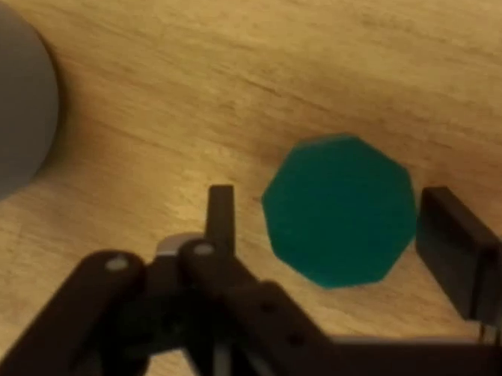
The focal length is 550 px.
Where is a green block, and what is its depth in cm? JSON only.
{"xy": [339, 194], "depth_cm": 13.6}
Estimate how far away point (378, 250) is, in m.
0.135
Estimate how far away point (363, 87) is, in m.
0.171
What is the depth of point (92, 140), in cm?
18.9
